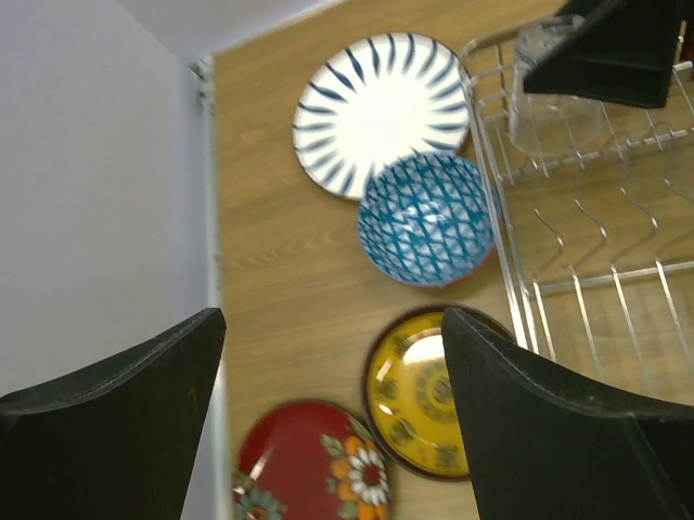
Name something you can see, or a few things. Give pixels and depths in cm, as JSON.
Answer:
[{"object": "table", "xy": [282, 249], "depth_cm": 48.0}, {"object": "gold saucer", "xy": [418, 395], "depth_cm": 38.8}, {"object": "red saucer", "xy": [316, 466], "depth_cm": 40.0}]

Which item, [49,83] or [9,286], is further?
[49,83]

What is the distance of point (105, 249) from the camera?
41.2cm

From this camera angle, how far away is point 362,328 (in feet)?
1.395

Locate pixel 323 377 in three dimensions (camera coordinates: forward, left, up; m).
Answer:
(0.427, 0.026, -0.113)

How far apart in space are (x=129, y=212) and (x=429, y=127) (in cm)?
33.2

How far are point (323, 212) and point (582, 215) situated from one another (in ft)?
0.843

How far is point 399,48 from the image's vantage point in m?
0.478

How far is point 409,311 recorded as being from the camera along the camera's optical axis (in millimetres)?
398

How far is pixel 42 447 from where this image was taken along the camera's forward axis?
6.3 cm

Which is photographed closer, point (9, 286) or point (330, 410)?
point (9, 286)

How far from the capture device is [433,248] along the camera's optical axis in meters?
0.397

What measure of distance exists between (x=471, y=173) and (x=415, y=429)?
9.08 inches

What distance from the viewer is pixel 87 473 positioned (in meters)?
0.074

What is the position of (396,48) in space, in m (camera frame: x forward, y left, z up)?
(0.479, -0.053, 0.246)

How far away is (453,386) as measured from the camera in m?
0.137

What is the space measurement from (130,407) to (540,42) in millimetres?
306

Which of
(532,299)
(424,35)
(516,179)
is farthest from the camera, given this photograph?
(424,35)
